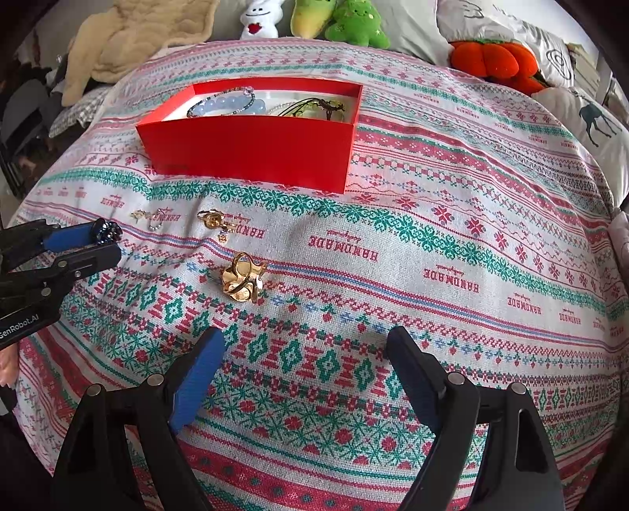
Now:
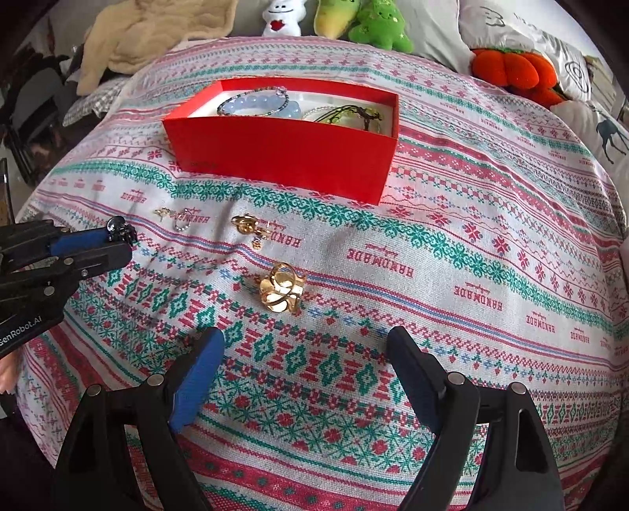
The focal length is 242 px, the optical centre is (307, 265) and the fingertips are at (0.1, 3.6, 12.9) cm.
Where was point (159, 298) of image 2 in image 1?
[132, 292]
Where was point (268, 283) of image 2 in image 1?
[231, 274]
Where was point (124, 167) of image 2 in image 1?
[103, 173]
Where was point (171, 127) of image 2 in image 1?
[145, 132]
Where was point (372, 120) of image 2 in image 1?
[335, 111]
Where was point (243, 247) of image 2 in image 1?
[210, 240]
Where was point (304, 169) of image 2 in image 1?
[271, 164]
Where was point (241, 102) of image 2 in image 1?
[211, 103]
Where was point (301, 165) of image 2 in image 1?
[268, 160]
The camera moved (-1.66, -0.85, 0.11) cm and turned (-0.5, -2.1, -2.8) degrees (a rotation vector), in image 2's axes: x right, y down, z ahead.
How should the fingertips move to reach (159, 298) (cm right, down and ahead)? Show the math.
Same point in image 1: (132, 292)
Lens distortion: large, but it has little effect on this depth
Corrected for the turn = (132, 292) rotated by (0.5, 2.1, 2.8) degrees = (144, 281)
Parallax in y = 281 − 298 = -17 px
Pixels from centre = 281 − 265 = 16 px
Depth = (focal length × move down − pixels from centre × move ahead) ÷ parallax = (242 × (-0.85) − 16 × 0.11) ÷ (-17) = (-205.7 − 1.76) ÷ (-17) = -207.46 ÷ (-17) = 12.2 cm
Right of the camera ≈ -8.7 cm
Down from the camera ≈ 1.9 cm
From the fingertips = (right, down, depth) − fingertips = (-8.7, 1.9, 12.2) − (0.1, 3.6, 12.9) = (-8.8, -1.7, -0.7) cm
Between the fingers? no
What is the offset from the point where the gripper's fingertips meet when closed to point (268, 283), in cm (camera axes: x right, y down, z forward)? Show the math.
Same point in image 1: (231, 274)
Lens distortion: too large to triangulate
Estimated depth ≈ 13.0 cm
Right of the camera = (x − centre x) × depth ÷ focal length = (268 − 307) × 13.0 ÷ 242 = -2.1 cm
Down from the camera = (y − centre y) × depth ÷ focal length = (283 − 265) × 13.0 ÷ 242 = 1.0 cm
From the fingertips = (right, down, depth) − fingertips = (-2.1, 1.0, 13.0) − (0.1, 3.6, 12.9) = (-2.2, -2.6, 0.1) cm
Between the fingers? no
